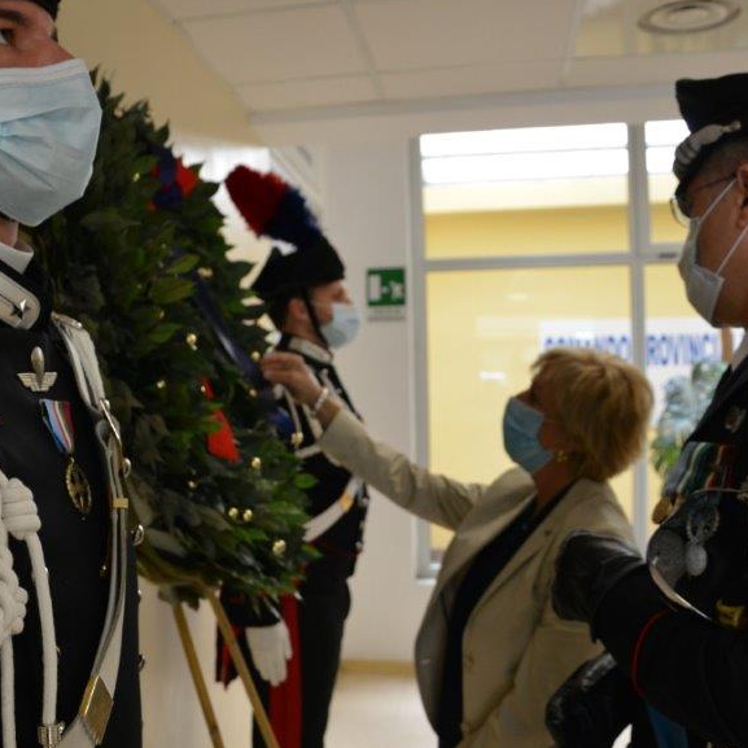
The distance of the black bicorn hat seen at <283, 227> from the light blue surgical face mask seen at <33, 138> is about 166 cm.
